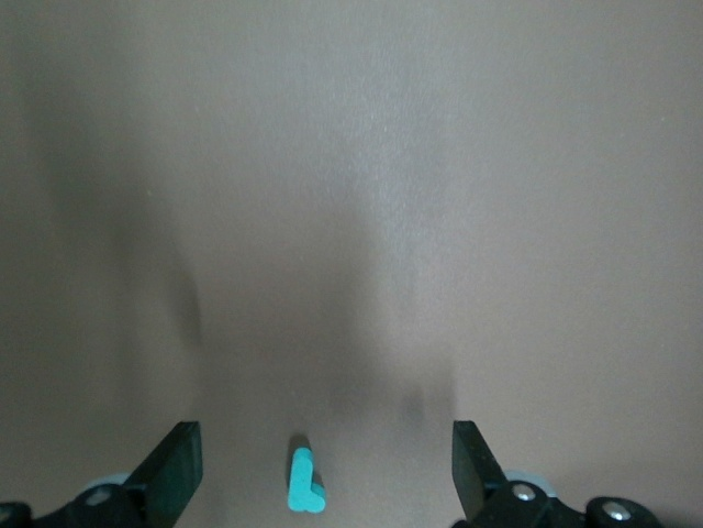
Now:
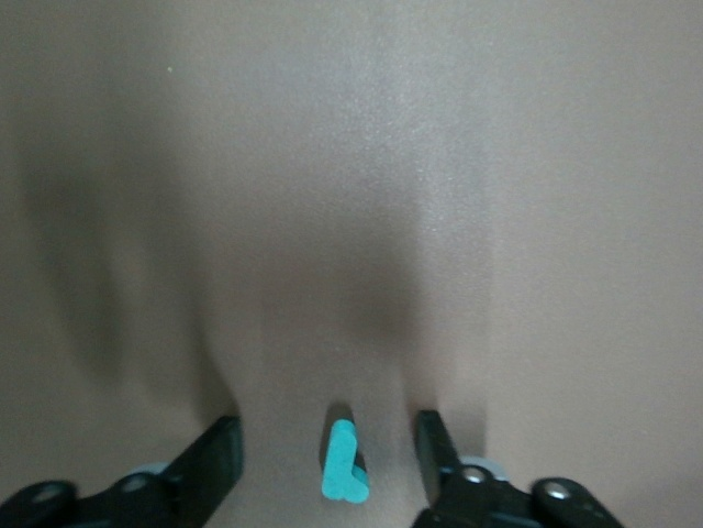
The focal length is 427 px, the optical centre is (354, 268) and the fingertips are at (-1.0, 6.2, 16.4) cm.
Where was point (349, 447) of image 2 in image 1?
[306, 470]
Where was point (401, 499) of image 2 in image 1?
[354, 507]
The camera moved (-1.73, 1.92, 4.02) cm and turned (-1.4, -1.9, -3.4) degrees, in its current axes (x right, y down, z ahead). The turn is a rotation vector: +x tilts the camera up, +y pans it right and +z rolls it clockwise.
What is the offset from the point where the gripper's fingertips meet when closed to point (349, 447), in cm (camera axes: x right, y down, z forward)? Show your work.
Same point in image 1: (306, 470)
Lens distortion: small
With the camera's turn undone = (306, 470) rotated by (1.4, 1.9, 3.4) degrees = (309, 454)
Shift in x = 309 − 349 = -40 px
Pixels from centre = 309 − 354 = -45 px
Depth = (focal length × move right − pixels from centre × move ahead) / shift = (427 × (-1.73) − (-45) × 4.02) / (-40) = (-738.71 − (-180.9)) / (-40) = -557.81 / (-40) = 13.9 cm
Right of the camera = (x − centre x) × depth / focal length = (349 − 354) × 13.9 / 427 = -0.2 cm
Down from the camera = (y − centre y) × depth / focal length = (447 − 268) × 13.9 / 427 = 5.8 cm
From the fingertips = (right, down, depth) − fingertips = (-0.2, 5.8, 13.9) − (-1.0, 6.2, 16.4) = (0.8, -0.4, -2.5) cm
Between the fingers? yes
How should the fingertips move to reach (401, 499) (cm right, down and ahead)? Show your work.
Same point in image 1: (354, 507)
Lens distortion: small
With the camera's turn undone = (354, 507) rotated by (1.4, 1.9, 3.4) degrees = (354, 493)
Shift in x = 354 − 401 = -47 px
Pixels from centre = 354 − 354 = 0 px
Depth = (focal length × move right − pixels from centre × move ahead) / shift = (427 × (-1.73) − 0 × 4.02) / (-47) = (-738.71 − 0) / (-47) = -738.71 / (-47) = 15.7 cm
Right of the camera = (x − centre x) × depth / focal length = (401 − 354) × 15.7 / 427 = 1.7 cm
Down from the camera = (y − centre y) × depth / focal length = (499 − 268) × 15.7 / 427 = 8.5 cm
From the fingertips = (right, down, depth) − fingertips = (1.7, 8.5, 15.7) − (-1.0, 6.2, 16.4) = (2.7, 2.3, -0.7) cm
Between the fingers? no
